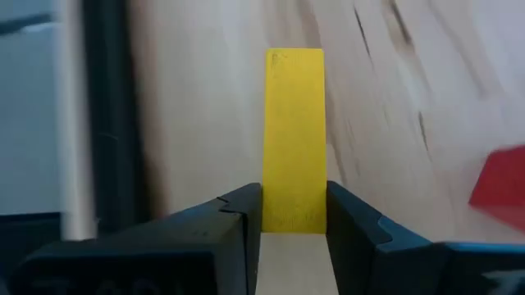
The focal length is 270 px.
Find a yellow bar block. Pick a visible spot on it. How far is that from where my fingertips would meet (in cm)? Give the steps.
Where the fingertips would meet: pixel (289, 196), depth ≈ 11.0 cm
Yellow bar block: pixel (293, 134), depth ≈ 9.1 cm
Ahead = object depth - fingertip depth = 9.1 - 11.0 = -1.9 cm
Right of the fingertips ≈ -0.1 cm
Down from the fingertips ≈ -2.4 cm
Distance = √(ahead² + right² + down²) = √((-1.9)² + (-0.1)² + (-2.4)²) = 3.1 cm
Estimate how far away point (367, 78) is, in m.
0.135
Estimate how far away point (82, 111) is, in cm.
12.8
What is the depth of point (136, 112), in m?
0.140
